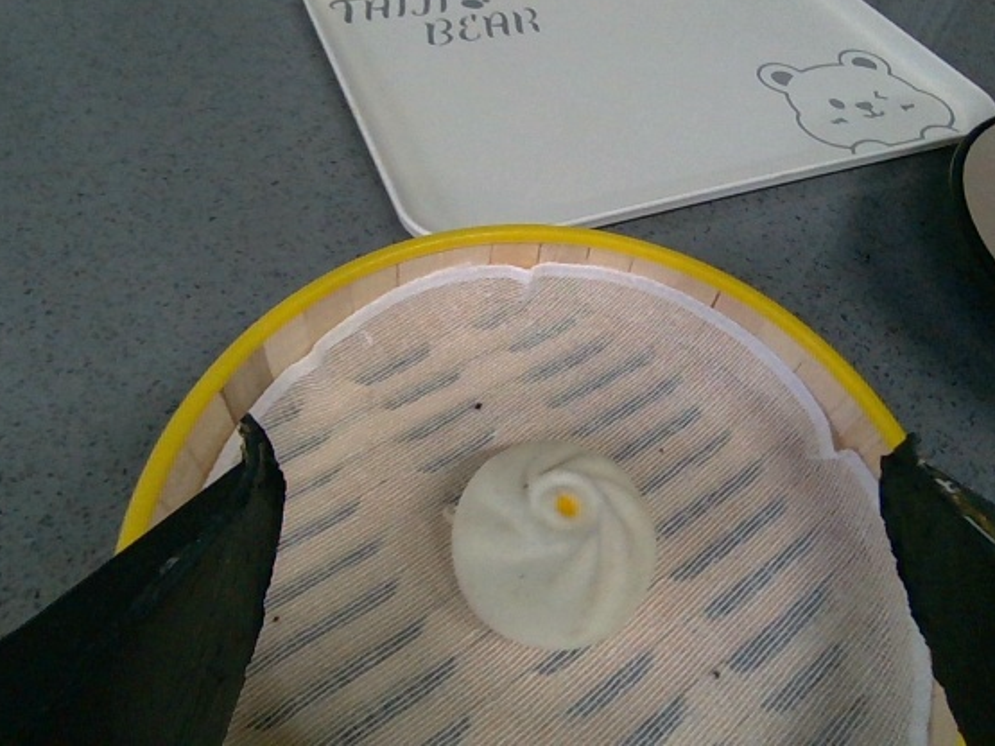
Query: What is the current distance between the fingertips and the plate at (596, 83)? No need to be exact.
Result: 37 cm
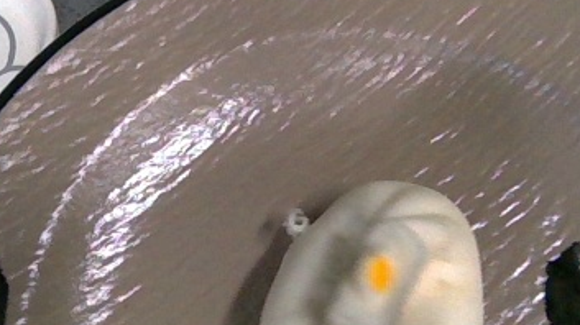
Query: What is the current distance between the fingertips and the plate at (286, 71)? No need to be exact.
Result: 10 cm
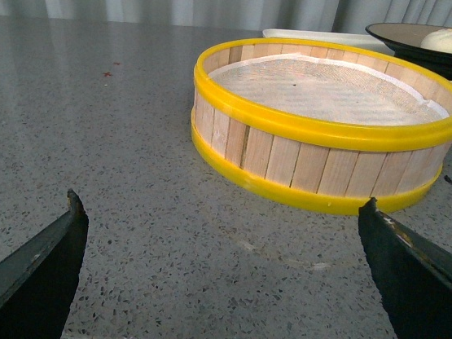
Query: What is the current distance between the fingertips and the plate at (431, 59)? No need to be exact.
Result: 39 cm
